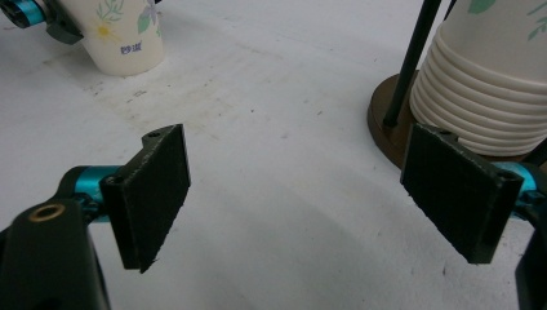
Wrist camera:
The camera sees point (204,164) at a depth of 0.15 m.
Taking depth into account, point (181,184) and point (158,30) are 0.17 m apart.
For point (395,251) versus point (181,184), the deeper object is point (395,251).
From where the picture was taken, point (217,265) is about 0.12 m away.
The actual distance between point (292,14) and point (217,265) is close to 0.26 m.
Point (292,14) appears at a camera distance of 0.29 m.
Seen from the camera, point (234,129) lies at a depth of 0.17 m.
